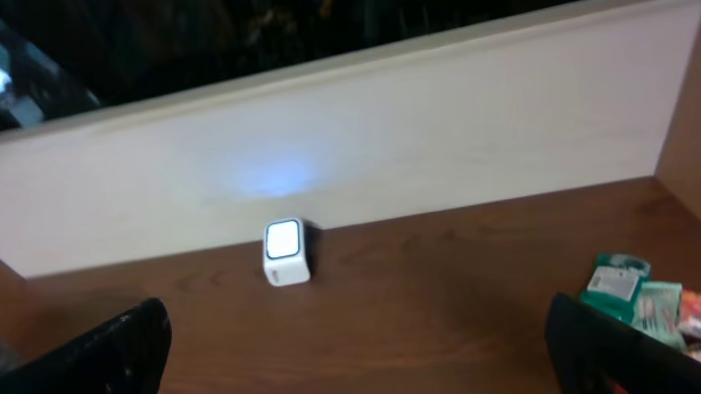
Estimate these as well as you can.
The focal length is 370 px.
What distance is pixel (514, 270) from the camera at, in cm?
69.1
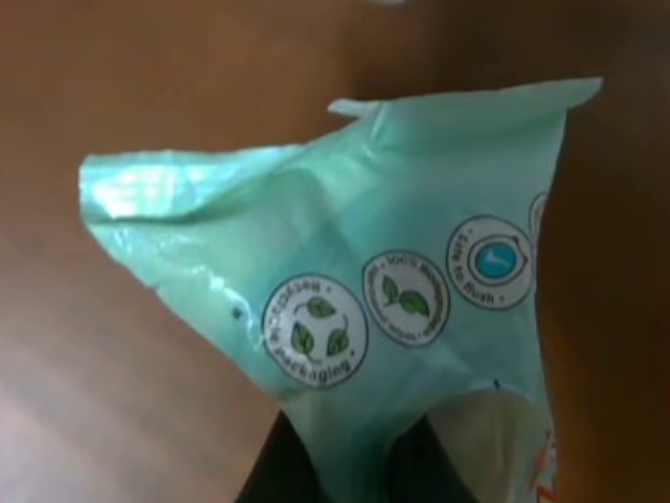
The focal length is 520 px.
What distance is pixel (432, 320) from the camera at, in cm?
7.6
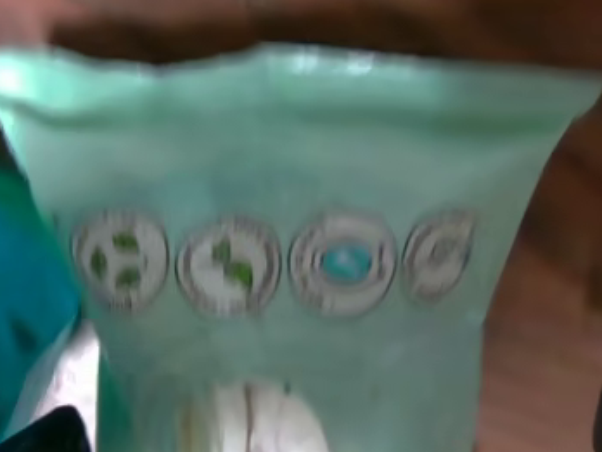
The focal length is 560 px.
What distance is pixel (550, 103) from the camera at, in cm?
9.3
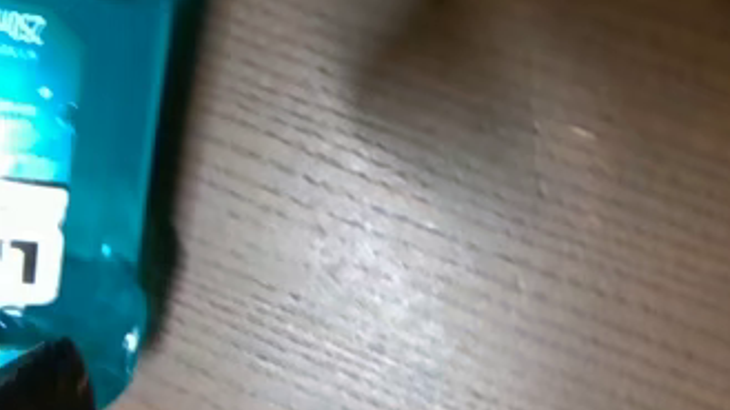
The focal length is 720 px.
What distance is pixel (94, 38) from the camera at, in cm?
12.3
